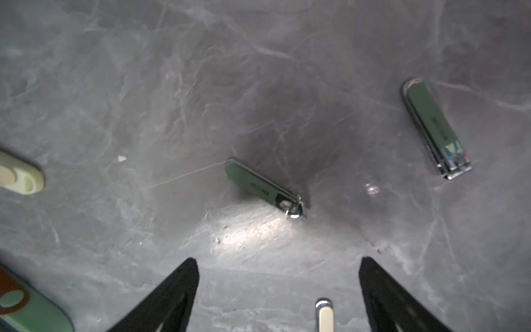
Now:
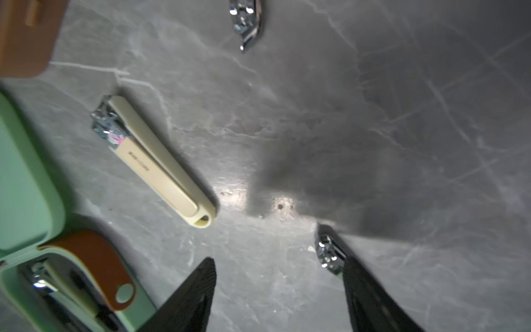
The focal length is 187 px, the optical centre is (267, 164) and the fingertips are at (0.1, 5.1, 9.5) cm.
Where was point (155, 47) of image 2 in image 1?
out of view
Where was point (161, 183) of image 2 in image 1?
out of view
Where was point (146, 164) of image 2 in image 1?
out of view
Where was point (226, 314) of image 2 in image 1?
[112, 275]
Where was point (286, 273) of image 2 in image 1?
[121, 196]
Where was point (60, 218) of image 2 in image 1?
out of view
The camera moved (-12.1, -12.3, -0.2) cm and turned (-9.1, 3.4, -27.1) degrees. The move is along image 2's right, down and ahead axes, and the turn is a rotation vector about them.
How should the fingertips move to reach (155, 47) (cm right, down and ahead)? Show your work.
Same point in image 1: out of view, so can't triangulate
Estimated depth ≈ 10.1 cm
Right of the camera ≈ -6.1 cm
Down from the camera ≈ -5.9 cm
From the fingertips = (right, down, depth) − fingertips = (-6.1, -5.9, 10.1) − (0.1, 5.1, 9.5) = (-6.2, -11.0, 0.6) cm
Would the fingertips close on that exact spot? no
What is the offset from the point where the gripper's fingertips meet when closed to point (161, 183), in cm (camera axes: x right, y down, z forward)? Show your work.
Same point in image 1: out of view, so can't triangulate
Estimated depth ≈ 11.2 cm
Right of the camera = (x − centre x) × depth / focal length = (161 − 267) × 11.2 / 187 = -6.3 cm
Down from the camera = (y − centre y) × depth / focal length = (183 − 164) × 11.2 / 187 = 1.1 cm
From the fingertips = (right, down, depth) − fingertips = (-6.3, 1.1, 11.2) − (0.1, 5.1, 9.5) = (-6.4, -4.0, 1.7) cm
Would the fingertips close on that exact spot? no
